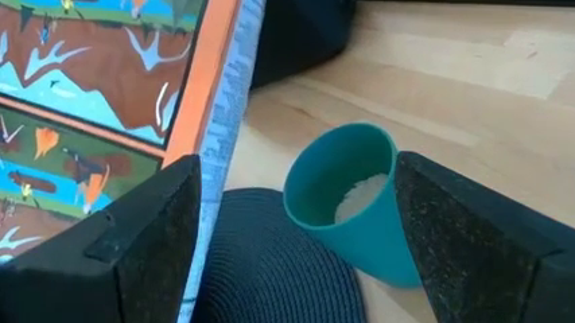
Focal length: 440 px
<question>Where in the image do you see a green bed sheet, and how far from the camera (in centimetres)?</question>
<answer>Not in this picture</answer>
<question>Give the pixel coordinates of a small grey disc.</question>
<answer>No small grey disc in view</answer>
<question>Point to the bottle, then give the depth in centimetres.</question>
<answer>No bottle in view</answer>
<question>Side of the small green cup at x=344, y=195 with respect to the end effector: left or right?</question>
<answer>Right</answer>
